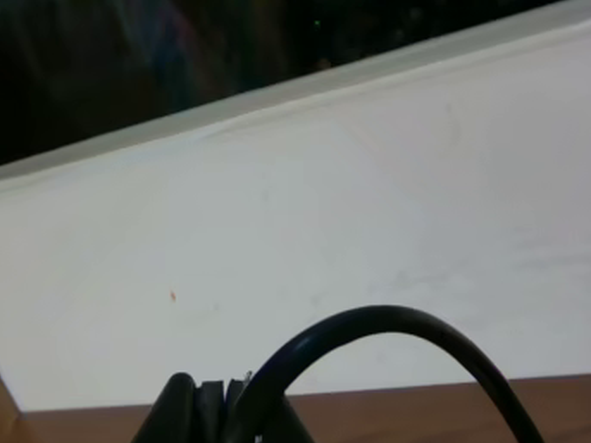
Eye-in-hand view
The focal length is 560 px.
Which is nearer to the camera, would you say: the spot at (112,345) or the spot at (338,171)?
The spot at (338,171).

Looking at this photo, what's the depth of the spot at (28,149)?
72.4 cm.

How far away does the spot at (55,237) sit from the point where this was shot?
68.8 cm.

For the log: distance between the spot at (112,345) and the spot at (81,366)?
7.4 cm.

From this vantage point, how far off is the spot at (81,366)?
77.9 cm.

